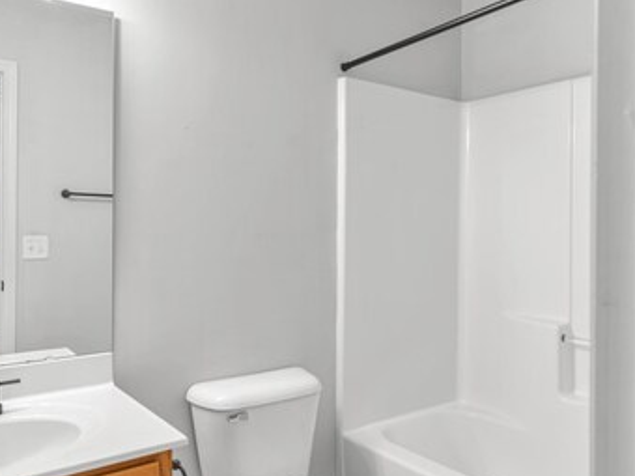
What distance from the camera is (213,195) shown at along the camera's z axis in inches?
79.9

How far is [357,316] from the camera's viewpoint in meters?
2.40

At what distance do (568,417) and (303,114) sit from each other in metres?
1.63

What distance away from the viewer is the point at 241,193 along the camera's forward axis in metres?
2.10

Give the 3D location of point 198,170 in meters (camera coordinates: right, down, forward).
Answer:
(-0.42, -0.24, 1.99)

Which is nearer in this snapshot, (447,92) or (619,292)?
(619,292)

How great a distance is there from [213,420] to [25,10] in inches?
55.4

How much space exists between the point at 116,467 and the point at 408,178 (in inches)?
68.4

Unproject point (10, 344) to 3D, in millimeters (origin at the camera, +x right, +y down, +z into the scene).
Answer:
(-905, 312, 1607)

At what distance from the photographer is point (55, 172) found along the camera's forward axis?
1.68 metres

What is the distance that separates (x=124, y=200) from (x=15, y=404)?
0.69m

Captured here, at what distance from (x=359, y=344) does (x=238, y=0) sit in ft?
4.69

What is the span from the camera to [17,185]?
1.62 m

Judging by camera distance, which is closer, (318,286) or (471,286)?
(318,286)

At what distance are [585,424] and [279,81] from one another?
5.93 ft

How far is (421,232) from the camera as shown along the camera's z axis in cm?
263

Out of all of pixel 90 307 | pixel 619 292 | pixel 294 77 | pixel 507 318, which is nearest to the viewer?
pixel 619 292

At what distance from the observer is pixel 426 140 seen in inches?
104

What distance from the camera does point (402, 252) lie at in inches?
101

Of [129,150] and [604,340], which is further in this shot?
[129,150]

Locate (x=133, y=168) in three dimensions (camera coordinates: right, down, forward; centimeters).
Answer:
(-61, -23, 184)

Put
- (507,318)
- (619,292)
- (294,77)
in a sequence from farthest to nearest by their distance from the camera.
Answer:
(507,318) > (294,77) > (619,292)

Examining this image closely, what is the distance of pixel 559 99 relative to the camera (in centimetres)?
245
